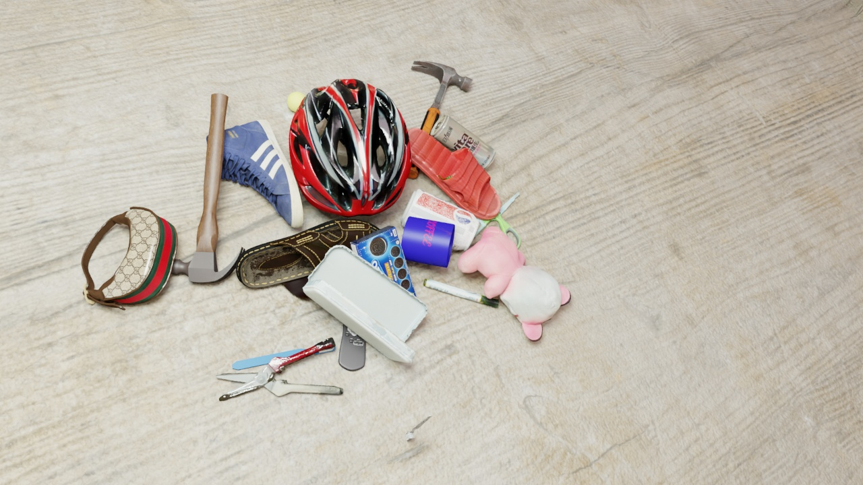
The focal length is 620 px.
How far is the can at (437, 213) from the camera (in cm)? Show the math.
Opposite edges: (407, 204), (475, 236)
Physical span across the view ≈ 14.2 cm
Apparent span = sqrt((475 - 407)^2 + (236 - 204)^2) = 75 px
Distance from the camera = focal length * physical span / apparent span = 620 * 14.2 / 75 = 117.4 cm
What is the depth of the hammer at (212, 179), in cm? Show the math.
Opposite edges: (225, 95), (186, 274)
Physical span across the view ≈ 30.9 cm
Apparent span = sqrt((225 - 186)^2 + (274 - 95)^2) = 183 px
Distance from the camera = focal length * physical span / apparent span = 620 * 30.9 / 183 = 104.7 cm
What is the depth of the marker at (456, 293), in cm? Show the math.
Opposite edges: (423, 281), (499, 305)
Physical span across the view ≈ 14.7 cm
Apparent span = sqrt((499 - 423)^2 + (305 - 281)^2) = 80 px
Distance from the camera = focal length * physical span / apparent span = 620 * 14.7 / 80 = 113.9 cm
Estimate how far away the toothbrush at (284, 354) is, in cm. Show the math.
Opposite edges: (231, 367), (335, 347)
Physical span across the view ≈ 17.2 cm
Apparent span = sqrt((335 - 231)^2 + (367 - 347)^2) = 106 px
Distance from the camera = focal length * physical span / apparent span = 620 * 17.2 / 106 = 100.6 cm
